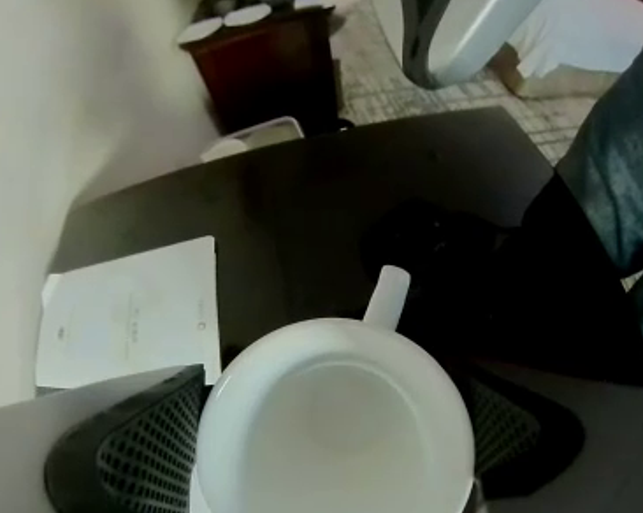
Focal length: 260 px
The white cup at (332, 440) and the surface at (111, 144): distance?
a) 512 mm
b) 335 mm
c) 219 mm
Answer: a
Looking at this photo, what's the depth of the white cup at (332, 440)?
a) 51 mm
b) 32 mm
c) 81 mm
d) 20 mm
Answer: c
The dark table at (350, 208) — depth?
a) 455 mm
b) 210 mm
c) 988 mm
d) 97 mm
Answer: b
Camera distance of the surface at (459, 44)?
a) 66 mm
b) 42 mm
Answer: a
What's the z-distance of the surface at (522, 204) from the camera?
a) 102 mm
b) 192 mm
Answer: b
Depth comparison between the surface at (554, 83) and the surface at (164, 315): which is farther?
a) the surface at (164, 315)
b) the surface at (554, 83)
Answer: b
